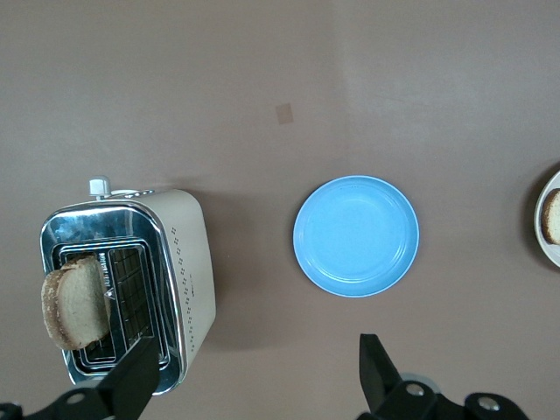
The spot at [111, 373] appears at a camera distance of 11.8 cm.
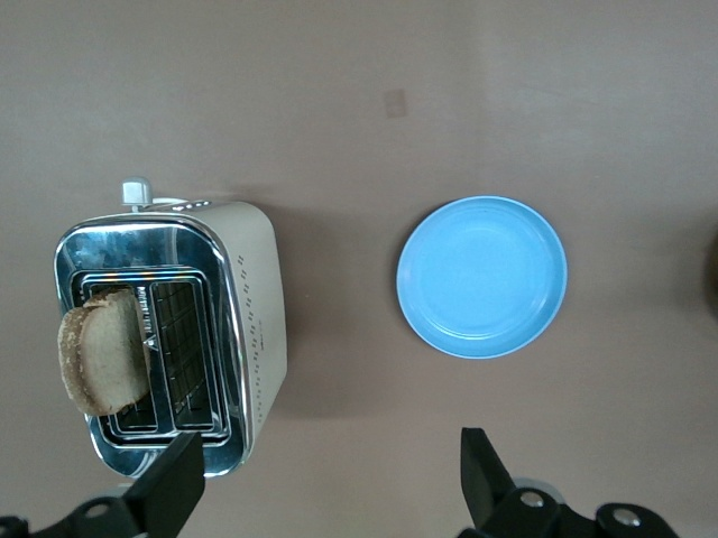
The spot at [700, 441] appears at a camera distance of 57.9 cm.
